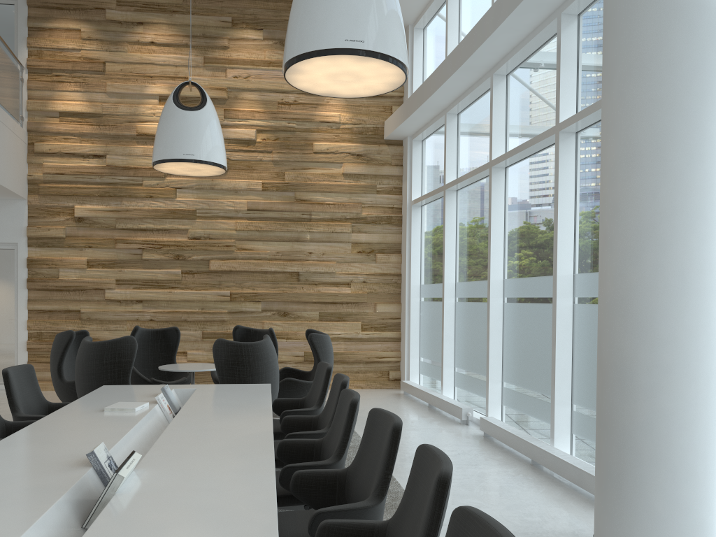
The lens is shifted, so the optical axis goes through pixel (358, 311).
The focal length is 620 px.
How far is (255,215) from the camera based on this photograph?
10423 millimetres

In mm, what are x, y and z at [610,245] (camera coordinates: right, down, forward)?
(1453, -382, 3565)

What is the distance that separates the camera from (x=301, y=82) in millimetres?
4428

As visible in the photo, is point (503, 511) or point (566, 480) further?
point (566, 480)

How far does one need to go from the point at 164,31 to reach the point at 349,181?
389 centimetres

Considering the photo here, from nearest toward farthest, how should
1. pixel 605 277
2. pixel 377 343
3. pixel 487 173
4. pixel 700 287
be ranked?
pixel 700 287
pixel 605 277
pixel 487 173
pixel 377 343

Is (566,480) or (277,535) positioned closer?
(277,535)

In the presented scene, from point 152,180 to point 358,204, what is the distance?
3.42 m

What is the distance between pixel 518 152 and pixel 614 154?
3203 mm

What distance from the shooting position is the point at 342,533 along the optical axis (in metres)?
2.52

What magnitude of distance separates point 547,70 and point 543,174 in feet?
3.43

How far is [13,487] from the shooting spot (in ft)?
8.53

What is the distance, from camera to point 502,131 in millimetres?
7343

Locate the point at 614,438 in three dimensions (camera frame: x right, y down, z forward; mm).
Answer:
(1460, 725, 3533)

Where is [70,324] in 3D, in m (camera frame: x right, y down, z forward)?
(-4.69, 0.21, 10.11)

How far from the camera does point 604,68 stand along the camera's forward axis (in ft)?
12.0

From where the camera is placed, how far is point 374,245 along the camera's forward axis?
420 inches

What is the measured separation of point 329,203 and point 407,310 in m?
2.24

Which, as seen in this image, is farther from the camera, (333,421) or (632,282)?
(333,421)

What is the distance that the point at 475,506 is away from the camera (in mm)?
4642

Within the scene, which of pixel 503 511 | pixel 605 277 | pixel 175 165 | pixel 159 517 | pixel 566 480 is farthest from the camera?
pixel 175 165

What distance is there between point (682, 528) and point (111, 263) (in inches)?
361

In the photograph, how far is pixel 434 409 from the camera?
8756 millimetres
